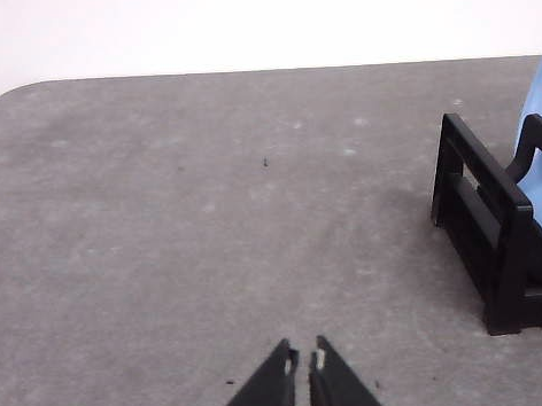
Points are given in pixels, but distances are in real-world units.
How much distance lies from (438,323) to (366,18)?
500mm

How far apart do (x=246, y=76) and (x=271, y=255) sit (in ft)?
1.324

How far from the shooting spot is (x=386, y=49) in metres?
0.694

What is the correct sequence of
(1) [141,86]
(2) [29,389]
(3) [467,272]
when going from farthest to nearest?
(1) [141,86] → (3) [467,272] → (2) [29,389]

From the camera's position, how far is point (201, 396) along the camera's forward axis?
0.254 meters

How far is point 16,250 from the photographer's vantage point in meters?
0.381

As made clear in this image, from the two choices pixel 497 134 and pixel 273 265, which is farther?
pixel 497 134

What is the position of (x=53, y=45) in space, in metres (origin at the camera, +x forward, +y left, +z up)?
(0.713, 0.282, 0.205)

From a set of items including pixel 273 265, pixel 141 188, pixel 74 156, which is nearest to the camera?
pixel 273 265

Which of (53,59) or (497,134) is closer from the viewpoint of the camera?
(497,134)

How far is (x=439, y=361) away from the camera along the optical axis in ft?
0.847

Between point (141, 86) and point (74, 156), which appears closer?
point (74, 156)

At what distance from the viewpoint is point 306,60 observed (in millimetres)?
707

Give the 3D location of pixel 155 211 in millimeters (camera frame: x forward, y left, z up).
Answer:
(412, 89, -7)

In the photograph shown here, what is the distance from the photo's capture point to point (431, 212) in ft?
1.236

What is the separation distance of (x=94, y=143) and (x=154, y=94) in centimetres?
14.5

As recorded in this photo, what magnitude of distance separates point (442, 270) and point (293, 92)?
1.193 ft

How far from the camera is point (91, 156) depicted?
511 millimetres

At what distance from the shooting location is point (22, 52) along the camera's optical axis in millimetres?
720

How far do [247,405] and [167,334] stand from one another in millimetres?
215

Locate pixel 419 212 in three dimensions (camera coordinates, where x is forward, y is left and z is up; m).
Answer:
(0.380, -0.110, -0.007)

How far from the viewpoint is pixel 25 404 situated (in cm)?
26.2

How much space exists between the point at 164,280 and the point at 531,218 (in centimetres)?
21.7
